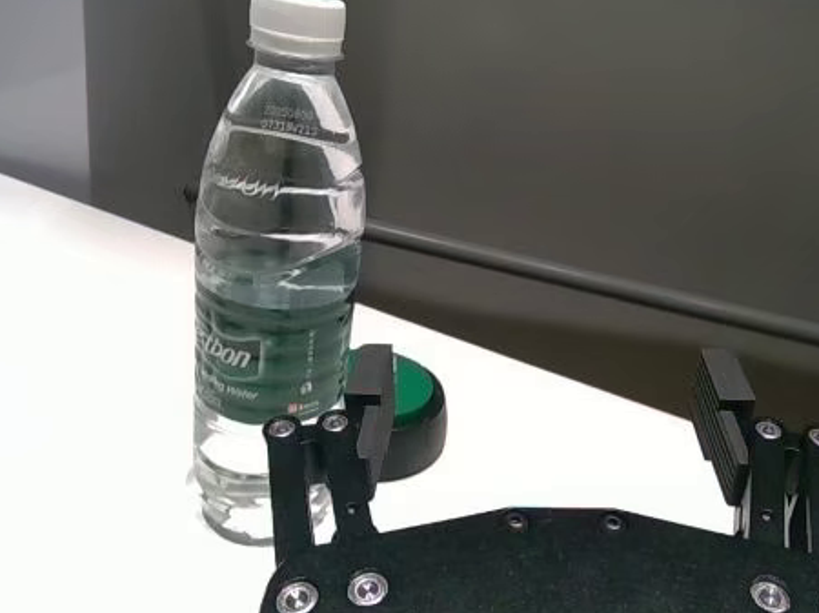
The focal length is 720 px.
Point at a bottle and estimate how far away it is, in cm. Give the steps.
Pixel: (277, 273)
Edges: (194, 264), (358, 266)
Span in the image = √((358 − 194)² + (266 − 264)²) = 164 px
True span ≈ 6.0 cm
Distance from the camera = focal length × true span ÷ span in the image = 720 × 6.0 ÷ 164 = 26.3 cm
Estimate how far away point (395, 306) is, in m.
1.036
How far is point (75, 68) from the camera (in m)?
0.580
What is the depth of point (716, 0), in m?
0.791
